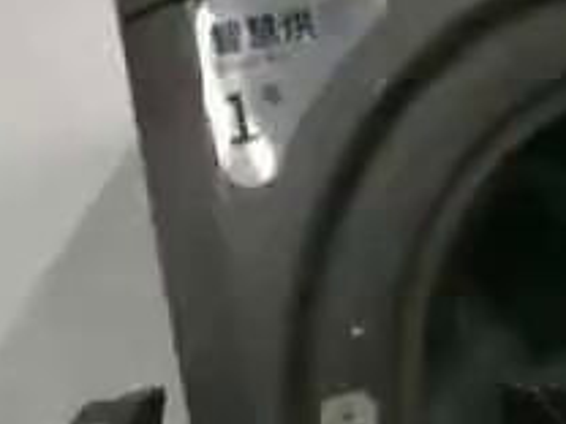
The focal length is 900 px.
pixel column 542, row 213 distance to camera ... 575mm
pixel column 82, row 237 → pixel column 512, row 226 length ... 811mm
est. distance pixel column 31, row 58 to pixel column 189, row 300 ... 841mm
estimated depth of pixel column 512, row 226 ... 570mm
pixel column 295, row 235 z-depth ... 541mm
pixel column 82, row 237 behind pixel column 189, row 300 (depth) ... 710mm
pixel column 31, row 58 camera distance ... 1284mm
